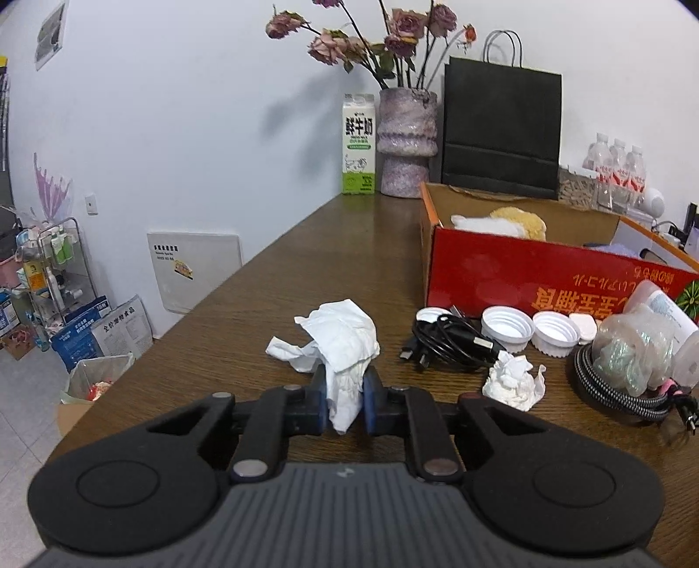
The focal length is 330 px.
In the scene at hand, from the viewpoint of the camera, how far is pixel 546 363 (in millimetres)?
194

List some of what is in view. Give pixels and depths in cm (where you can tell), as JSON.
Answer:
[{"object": "black cable", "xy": [445, 341]}, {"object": "crumpled white tissue", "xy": [341, 344], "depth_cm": 14.2}, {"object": "small paper wad", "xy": [516, 380], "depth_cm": 15.8}]

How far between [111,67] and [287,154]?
0.88 metres

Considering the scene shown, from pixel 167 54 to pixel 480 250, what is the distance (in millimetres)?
1121

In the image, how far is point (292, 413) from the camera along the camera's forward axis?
0.09 metres

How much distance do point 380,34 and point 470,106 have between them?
30.5 cm

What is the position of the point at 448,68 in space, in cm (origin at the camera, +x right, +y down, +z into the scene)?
(21.0, -46.6, 53.7)

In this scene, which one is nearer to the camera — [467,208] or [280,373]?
[280,373]

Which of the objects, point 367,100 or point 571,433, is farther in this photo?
point 367,100

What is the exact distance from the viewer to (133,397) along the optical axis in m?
0.17

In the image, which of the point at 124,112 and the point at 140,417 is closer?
the point at 140,417

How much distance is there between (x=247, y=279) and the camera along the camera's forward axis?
31.6cm

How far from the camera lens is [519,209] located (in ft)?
1.31

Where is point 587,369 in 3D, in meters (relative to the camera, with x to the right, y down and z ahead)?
(0.154, 0.049, 0.163)

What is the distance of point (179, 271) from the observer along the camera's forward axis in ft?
3.52

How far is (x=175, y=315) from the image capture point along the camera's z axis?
1195 mm

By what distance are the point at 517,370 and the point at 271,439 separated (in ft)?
0.47

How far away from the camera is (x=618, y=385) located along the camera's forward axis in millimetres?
143
